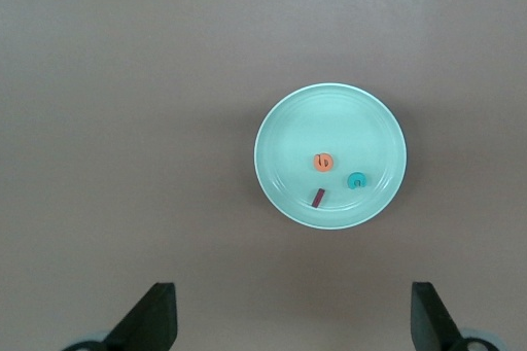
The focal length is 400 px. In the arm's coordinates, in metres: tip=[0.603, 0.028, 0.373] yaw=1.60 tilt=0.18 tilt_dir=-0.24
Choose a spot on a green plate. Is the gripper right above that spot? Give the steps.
Green plate: at (339, 120)
Where the gripper would land: (325, 114)
Offset right in the picture: about 0.018 m
Offset up in the picture: about -0.009 m
Picture right, in the arm's axes = (cos(yaw), sin(yaw)) = (cos(1.60), sin(1.60)) = (-0.029, 1.000)
Picture up, in the arm's axes = (-sin(yaw), cos(yaw)) = (-1.000, -0.029)
Move = offset right * picture right + offset up * picture up = 0.018 * (-0.029, 1.000) + (-0.009) * (-1.000, -0.029) = (0.008, 0.018) m
New position = tip + move = (0.603, 0.028) + (0.008, 0.018) = (0.611, 0.046) m
Distance to move = sqrt(0.008^2 + 0.018^2) = 0.01970 m
Lined up (within 0.02 m)? 0.01970 < 0.02, so yes
